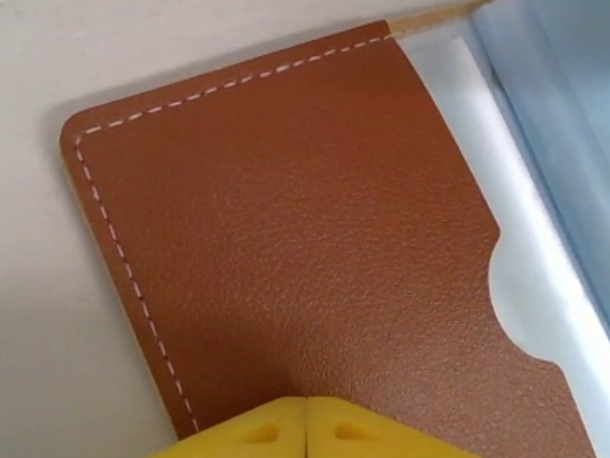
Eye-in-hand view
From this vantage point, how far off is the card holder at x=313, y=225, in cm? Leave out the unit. 10.1
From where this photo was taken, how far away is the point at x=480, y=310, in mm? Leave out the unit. 108
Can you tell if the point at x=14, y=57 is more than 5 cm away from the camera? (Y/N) Y
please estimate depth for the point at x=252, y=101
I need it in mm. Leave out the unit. 102
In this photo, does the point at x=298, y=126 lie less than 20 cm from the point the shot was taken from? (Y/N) Y
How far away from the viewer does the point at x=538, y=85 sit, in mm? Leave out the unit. 116
